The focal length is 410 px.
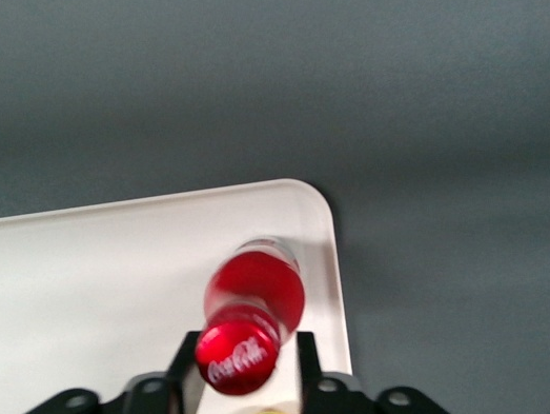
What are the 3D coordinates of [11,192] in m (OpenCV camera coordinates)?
(-0.207, -0.012, 0.313)

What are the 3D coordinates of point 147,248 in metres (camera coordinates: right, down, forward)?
(-0.098, 0.032, 0.311)

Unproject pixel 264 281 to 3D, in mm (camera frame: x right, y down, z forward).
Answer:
(-5, 32, 175)

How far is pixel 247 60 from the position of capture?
0.311 meters

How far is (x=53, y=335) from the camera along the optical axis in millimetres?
312

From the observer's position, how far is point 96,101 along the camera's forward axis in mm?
313

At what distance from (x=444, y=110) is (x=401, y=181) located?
63 mm

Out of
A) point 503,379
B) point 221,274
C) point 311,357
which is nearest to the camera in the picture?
point 311,357

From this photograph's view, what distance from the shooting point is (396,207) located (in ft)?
1.012

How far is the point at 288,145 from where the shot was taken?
310 mm

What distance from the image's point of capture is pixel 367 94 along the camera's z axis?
0.309 meters

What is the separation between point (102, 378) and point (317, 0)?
336 mm

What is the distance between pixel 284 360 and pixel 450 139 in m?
0.211

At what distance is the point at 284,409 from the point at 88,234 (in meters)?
0.202

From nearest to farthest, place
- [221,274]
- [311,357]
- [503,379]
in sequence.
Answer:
1. [311,357]
2. [221,274]
3. [503,379]

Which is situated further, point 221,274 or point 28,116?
point 28,116

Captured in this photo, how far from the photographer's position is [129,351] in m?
0.310

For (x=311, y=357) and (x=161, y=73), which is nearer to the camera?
(x=311, y=357)

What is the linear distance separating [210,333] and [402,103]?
247 millimetres

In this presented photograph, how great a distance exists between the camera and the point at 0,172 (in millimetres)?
314

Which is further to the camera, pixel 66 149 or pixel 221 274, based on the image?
pixel 66 149

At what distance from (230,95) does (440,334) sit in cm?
24.3

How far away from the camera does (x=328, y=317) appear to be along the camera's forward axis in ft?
1.009
